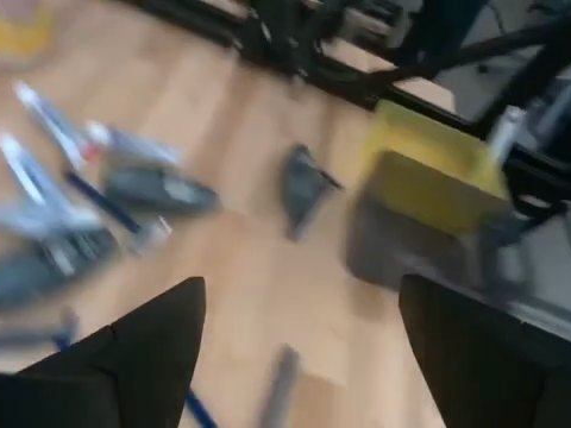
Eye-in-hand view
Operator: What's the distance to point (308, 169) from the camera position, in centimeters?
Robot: 45.6cm
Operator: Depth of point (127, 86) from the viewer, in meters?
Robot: 0.482m
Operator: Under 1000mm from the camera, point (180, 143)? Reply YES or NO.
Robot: YES
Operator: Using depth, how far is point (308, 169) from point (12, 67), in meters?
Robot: 0.359m
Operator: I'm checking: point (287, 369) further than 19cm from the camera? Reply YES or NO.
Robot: YES
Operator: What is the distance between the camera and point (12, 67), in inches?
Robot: 16.8in
